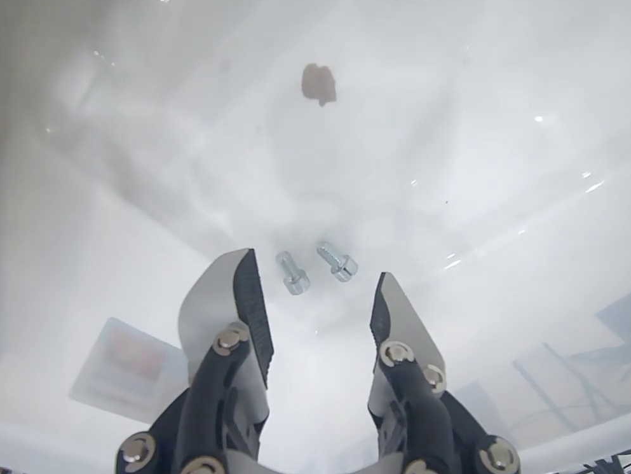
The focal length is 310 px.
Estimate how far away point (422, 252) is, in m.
0.164
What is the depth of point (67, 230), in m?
0.130
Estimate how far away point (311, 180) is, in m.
0.133
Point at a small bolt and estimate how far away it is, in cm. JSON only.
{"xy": [342, 266], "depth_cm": 15.9}
